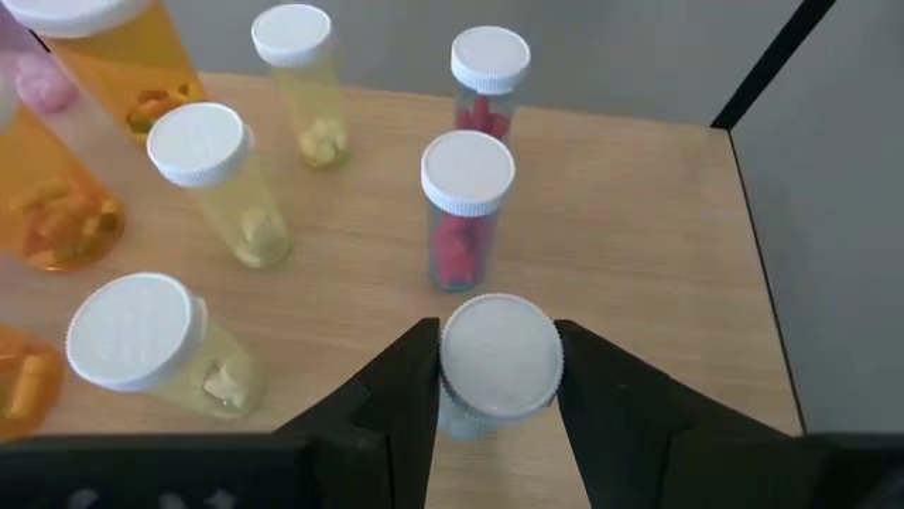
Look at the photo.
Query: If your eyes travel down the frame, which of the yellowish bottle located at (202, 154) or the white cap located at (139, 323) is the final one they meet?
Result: The white cap.
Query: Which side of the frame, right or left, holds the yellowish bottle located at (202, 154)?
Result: Left.
